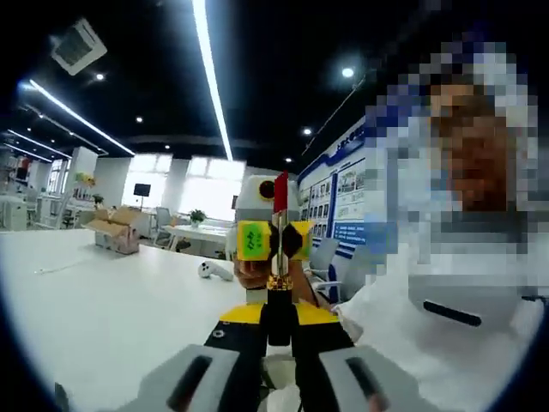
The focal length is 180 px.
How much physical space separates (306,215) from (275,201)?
12.994 ft

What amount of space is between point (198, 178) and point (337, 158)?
367.6 centimetres

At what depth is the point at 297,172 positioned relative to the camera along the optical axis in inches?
215.11

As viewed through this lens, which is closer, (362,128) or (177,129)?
(362,128)

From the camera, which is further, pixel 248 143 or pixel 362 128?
pixel 248 143

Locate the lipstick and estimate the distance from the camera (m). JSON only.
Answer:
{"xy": [280, 257], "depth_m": 0.104}

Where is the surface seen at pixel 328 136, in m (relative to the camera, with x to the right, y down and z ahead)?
(1.023, -1.641, 3.322)

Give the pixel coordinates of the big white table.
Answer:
(103,300)

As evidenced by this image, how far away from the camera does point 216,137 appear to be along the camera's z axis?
3.935m

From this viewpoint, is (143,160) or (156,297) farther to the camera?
(143,160)

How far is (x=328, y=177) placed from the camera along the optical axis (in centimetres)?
309.4

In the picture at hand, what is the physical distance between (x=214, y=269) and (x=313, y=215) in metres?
3.149

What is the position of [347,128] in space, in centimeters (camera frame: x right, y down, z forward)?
(116.1, -148.5, 262.1)

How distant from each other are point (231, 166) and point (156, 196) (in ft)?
7.801

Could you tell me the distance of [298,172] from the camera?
17.737 feet

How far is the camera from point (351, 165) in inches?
91.91

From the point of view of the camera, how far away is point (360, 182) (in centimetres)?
201.1

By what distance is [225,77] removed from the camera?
79.29 inches

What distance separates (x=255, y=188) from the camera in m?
0.226
